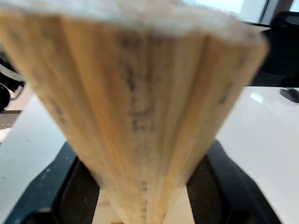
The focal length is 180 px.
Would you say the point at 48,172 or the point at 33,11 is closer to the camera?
the point at 33,11

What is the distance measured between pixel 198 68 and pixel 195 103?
1.0 cm

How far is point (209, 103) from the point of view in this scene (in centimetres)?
5.0

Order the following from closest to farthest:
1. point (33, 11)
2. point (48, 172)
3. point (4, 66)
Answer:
point (33, 11), point (48, 172), point (4, 66)

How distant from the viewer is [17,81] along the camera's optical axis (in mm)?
304

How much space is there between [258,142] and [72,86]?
51.9 centimetres

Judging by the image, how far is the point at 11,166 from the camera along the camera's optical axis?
31.9 centimetres

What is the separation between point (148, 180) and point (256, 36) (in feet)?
0.184

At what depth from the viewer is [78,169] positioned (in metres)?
0.061

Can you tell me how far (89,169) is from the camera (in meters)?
0.066

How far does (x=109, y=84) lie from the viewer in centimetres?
4.6

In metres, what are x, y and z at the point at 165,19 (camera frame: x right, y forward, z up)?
(0.004, 0.043, 0.022)

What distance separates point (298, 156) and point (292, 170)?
0.214ft

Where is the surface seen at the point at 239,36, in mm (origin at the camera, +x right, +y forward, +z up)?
(21, 43, 18)

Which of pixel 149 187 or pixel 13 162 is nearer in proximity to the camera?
pixel 149 187

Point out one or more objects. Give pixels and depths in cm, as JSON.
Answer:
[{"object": "held leg", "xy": [136, 117], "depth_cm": 5.1}]

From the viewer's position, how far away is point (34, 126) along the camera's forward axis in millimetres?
423

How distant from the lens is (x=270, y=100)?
71.6 centimetres
